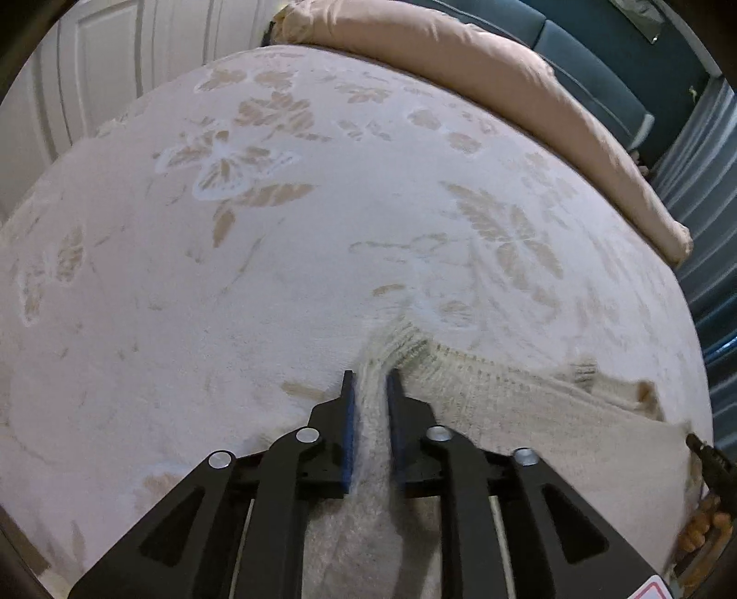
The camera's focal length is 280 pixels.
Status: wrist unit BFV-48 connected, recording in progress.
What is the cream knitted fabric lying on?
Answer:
A pale, leaf-patterned bed cover
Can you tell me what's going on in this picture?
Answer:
A black two-jaw gripper is pinching a fold of cream knitted fabric on a bed, while another gripper is at the fabric's far end on the right.
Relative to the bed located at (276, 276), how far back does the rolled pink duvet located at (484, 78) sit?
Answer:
32.2 centimetres
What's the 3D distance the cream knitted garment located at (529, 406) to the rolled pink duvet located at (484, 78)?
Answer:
70.1 centimetres
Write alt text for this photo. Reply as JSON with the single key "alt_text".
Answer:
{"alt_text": "Black gripper jaws holding a fold of cream knitted fabric on a bed with a pale leaf-patterned cover"}
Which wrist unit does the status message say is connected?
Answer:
BFV-48
